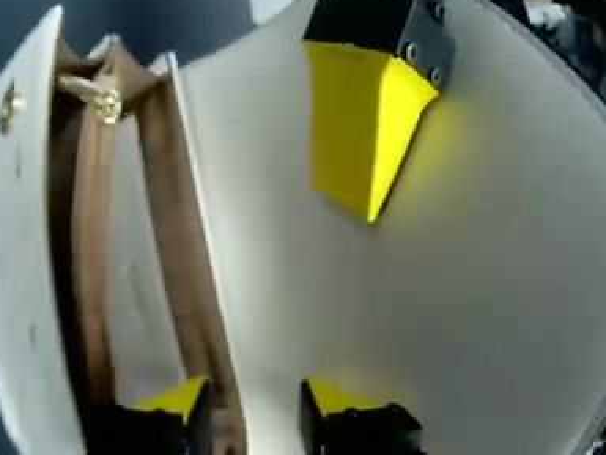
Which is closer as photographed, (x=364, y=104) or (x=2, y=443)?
(x=364, y=104)

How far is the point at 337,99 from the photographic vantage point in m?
0.069

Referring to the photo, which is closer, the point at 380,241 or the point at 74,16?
the point at 380,241

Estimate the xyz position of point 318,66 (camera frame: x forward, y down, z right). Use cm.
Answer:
(6.7, -3.5, 0.4)

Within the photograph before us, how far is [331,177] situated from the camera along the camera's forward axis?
7.9 centimetres

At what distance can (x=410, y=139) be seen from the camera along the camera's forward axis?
0.243 feet

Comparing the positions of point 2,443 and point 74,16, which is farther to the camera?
point 74,16

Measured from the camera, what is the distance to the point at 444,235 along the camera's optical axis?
7.1 cm

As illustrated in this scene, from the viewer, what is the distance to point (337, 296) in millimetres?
89

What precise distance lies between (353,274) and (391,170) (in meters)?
0.028

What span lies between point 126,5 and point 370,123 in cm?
27.5

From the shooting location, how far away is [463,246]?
0.068m

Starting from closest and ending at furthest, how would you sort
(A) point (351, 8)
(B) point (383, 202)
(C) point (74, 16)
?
(A) point (351, 8), (B) point (383, 202), (C) point (74, 16)

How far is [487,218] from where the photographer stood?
0.211ft

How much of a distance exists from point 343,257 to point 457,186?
0.034m

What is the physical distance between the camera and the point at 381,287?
0.269 feet

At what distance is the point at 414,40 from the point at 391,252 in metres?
0.049

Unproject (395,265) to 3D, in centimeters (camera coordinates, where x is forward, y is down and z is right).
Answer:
(8.0, 0.9, 2.3)

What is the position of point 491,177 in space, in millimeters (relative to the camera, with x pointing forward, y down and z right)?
(63, -11, 41)

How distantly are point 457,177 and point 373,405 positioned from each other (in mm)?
67

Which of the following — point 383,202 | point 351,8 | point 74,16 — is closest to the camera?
point 351,8

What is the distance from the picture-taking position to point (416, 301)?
77 mm
